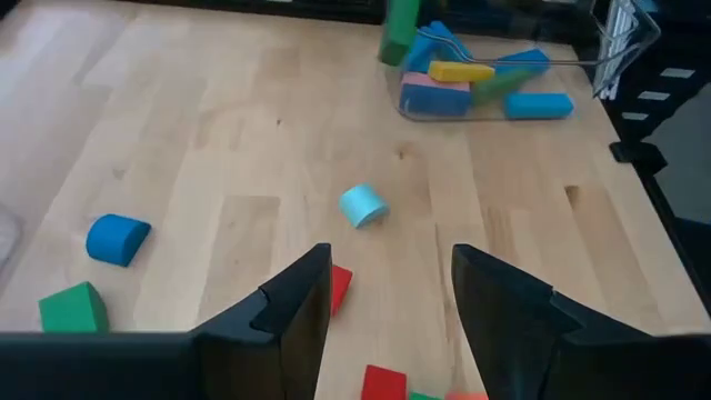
Question: What is the depth value of the long green rectangular block near (396, 48)?
Answer: 20.3 centimetres

Question: Should the TCP slide left or right to align with the long green rectangular block near (396, 48)?
Answer: Right

Question: lateral/vertical alignment correction for the green cube near (72, 310)
Answer: 20.1 centimetres to the left, 9.3 centimetres down

Question: Compute the distance along the gripper's forward axis from the finger tips to the red block near (386, 382).
Answer: 8.9 centimetres

Question: What is the forward (approach-axis) distance from the jaw tips to the green cube near (72, 310)?
Answer: 10.2 centimetres

Question: how much up/down does the arm need to go, in the tool frame, to face the red block near (386, 382) straight on
Answer: 14.1 centimetres down

Question: Gripper vs the long green rectangular block near (396, 48) in the camera picture: move up or move down to point straight at it?
Answer: Up

